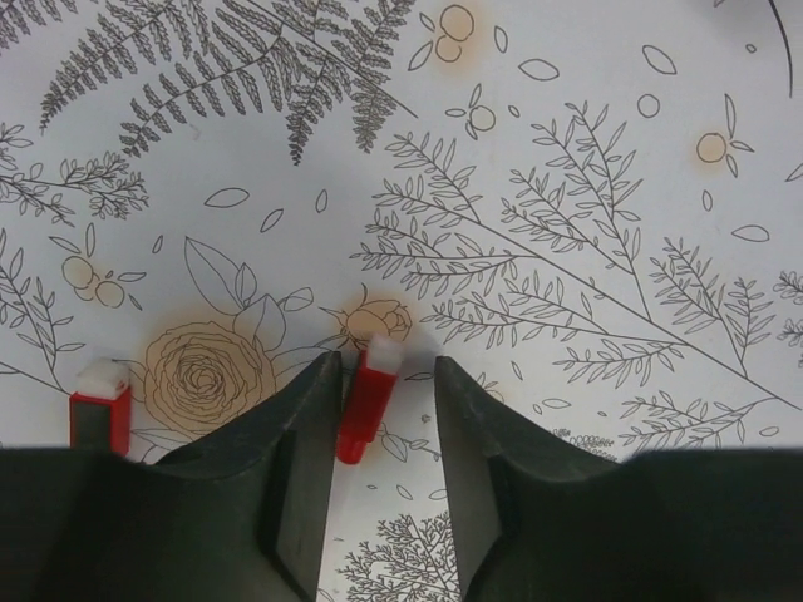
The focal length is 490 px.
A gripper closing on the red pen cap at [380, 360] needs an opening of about 1.1 centimeters.
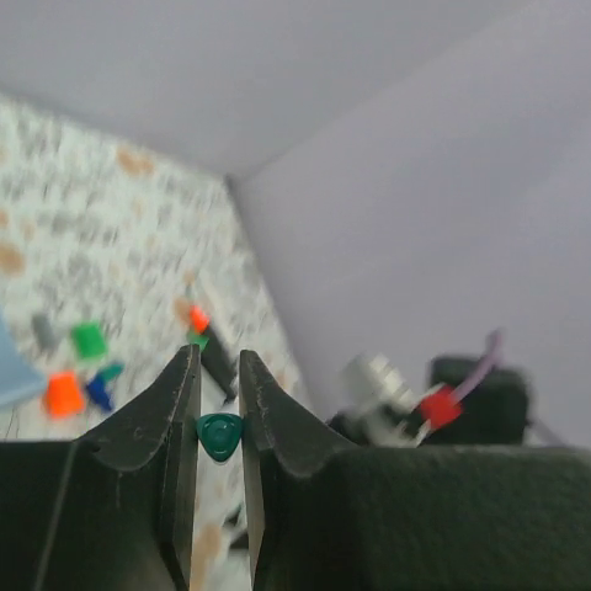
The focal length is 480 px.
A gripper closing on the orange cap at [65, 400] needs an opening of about 2.6 centimeters.
